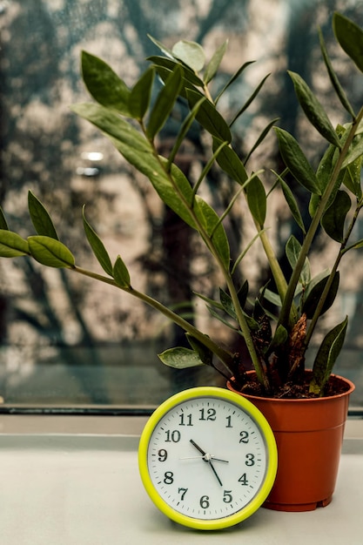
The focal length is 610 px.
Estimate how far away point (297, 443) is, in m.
0.667
